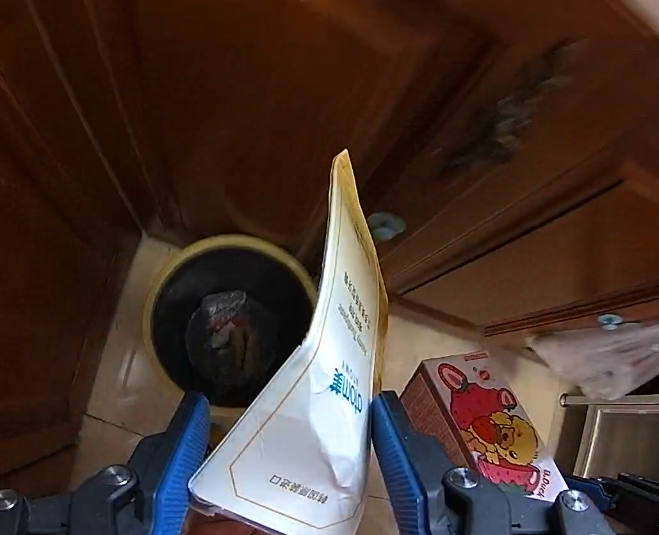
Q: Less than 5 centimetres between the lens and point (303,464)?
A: No
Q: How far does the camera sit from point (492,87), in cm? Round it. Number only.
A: 20
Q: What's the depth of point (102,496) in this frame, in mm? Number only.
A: 61
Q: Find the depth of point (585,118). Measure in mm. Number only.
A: 194
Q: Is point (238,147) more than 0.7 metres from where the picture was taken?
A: No
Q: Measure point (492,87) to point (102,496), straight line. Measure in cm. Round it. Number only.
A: 25
